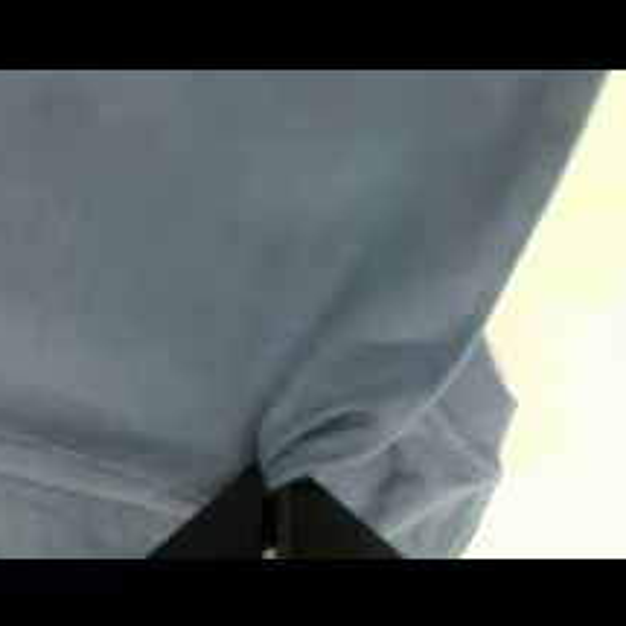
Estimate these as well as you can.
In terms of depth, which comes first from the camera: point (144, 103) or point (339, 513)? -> point (339, 513)
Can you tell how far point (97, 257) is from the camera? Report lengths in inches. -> 7.4
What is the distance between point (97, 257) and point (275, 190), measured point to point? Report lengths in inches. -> 2.1
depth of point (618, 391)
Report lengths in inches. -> 9.3
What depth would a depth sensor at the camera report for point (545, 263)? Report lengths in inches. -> 8.6
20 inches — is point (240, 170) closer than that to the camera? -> yes
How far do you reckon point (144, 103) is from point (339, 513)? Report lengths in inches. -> 4.6
